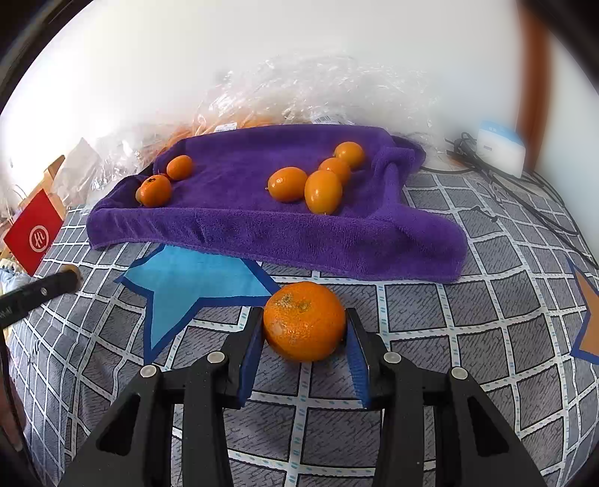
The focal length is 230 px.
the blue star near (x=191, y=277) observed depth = 16.3 cm.
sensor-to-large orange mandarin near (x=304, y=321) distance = 9.7 cm.
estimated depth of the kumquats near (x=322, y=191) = 17.4 cm.
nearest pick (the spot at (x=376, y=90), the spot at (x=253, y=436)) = The spot at (x=253, y=436).
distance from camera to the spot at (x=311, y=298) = 10.4 cm.
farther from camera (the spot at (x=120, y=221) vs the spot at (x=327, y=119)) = The spot at (x=327, y=119).
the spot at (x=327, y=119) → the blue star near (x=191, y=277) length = 28.2 cm.
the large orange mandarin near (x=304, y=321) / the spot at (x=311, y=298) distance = 1.2 cm.
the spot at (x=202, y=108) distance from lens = 34.9 cm.
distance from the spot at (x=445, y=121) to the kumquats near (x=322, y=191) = 39.8 cm.
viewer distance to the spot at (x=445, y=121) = 35.1 cm.
